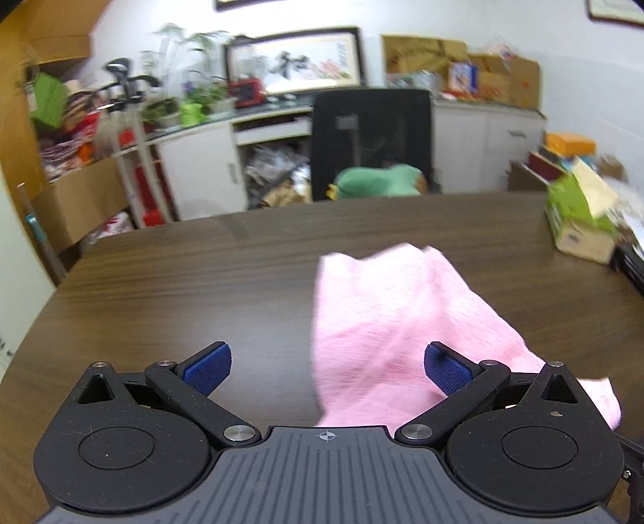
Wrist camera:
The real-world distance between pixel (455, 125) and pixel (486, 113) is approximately 0.2 m.
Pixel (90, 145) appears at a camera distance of 1.3 m.
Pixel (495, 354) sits 0.2 m from the camera.
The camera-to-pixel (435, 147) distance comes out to 1.3 m.
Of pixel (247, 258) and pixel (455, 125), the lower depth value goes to pixel (247, 258).
